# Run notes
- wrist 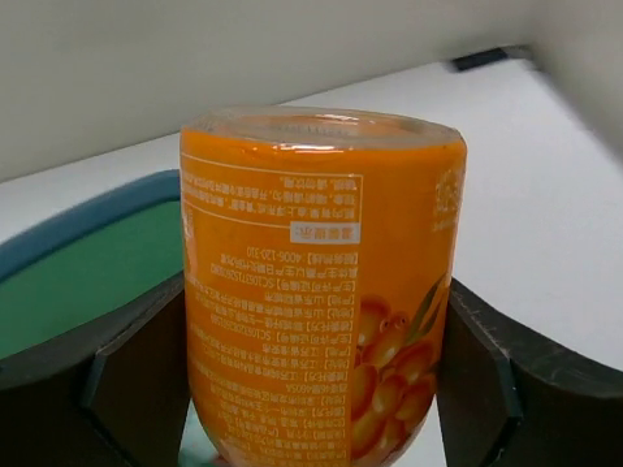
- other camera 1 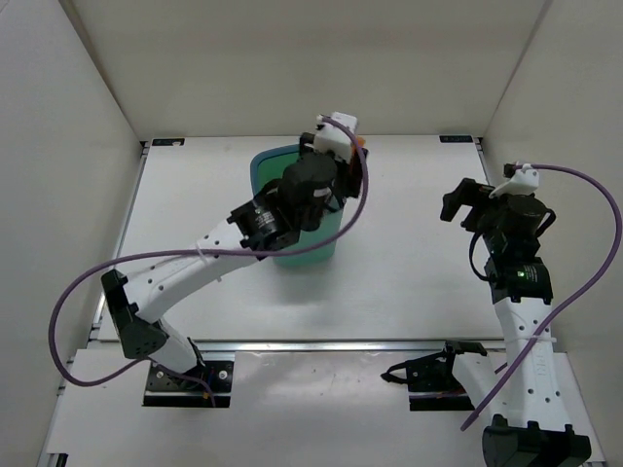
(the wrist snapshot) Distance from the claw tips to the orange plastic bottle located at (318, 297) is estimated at 5 centimetres.
